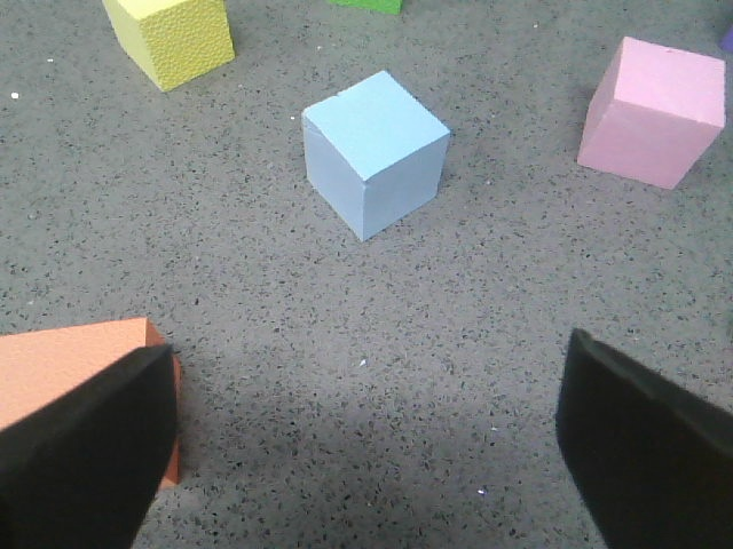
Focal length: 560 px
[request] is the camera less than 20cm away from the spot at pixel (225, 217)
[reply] no
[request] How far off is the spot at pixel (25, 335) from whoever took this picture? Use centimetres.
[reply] 23.6cm
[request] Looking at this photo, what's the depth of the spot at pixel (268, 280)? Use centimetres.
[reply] 32.3cm
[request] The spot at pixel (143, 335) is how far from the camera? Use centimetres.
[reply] 23.8cm
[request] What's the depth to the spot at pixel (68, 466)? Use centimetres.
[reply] 7.0cm
